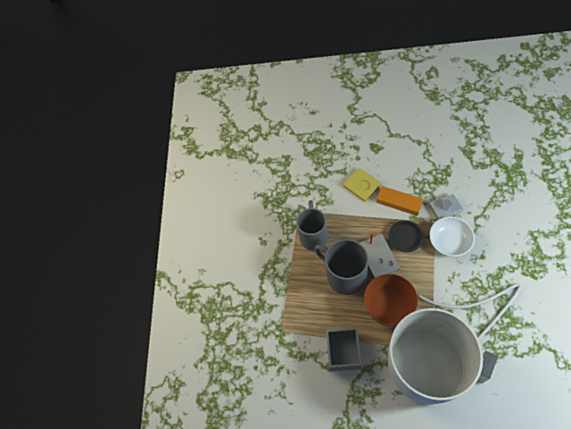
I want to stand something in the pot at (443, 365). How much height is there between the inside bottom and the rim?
12.1 centimeters
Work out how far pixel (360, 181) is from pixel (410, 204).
13.3 centimeters
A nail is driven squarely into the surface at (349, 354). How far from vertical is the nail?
0 degrees
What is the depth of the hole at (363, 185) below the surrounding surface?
0.3 centimeters
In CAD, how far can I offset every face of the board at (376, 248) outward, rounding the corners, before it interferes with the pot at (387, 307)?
1.9 centimeters
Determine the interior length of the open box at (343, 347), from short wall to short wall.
6.6 centimeters
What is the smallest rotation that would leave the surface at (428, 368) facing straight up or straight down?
0 degrees
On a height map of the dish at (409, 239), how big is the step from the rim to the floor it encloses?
1.0 centimeters
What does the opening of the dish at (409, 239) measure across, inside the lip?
6.8 centimeters
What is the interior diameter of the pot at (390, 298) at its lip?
10.5 centimeters
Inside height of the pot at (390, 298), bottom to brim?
5.1 centimeters
